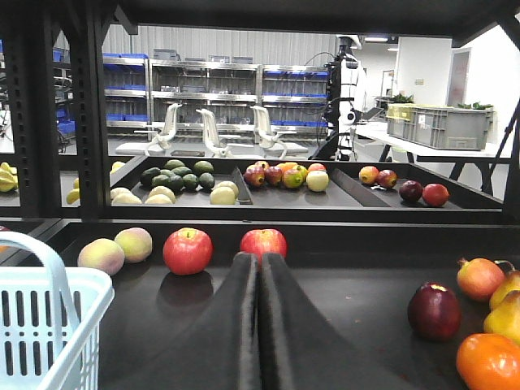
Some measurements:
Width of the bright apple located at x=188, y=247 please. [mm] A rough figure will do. Around 94 mm
